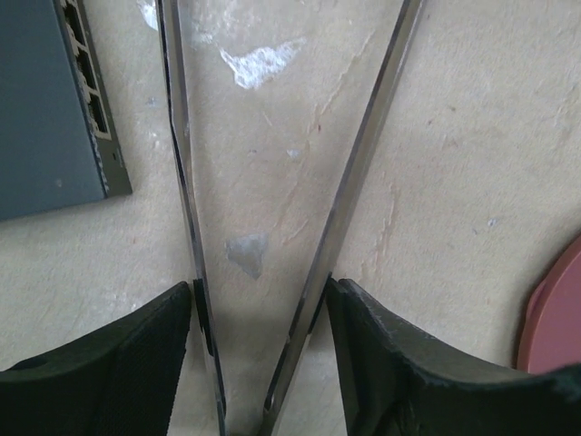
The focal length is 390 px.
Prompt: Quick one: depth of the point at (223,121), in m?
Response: Approximately 0.146 meters.

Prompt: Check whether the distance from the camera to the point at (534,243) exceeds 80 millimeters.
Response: yes

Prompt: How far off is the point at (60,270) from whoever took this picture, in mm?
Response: I'd say 148 millimeters.

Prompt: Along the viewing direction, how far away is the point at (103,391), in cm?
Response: 6.6 centimeters.

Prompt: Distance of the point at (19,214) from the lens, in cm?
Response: 12.0 centimeters or so.

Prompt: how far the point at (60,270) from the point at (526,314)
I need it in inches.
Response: My estimate is 7.3 inches.

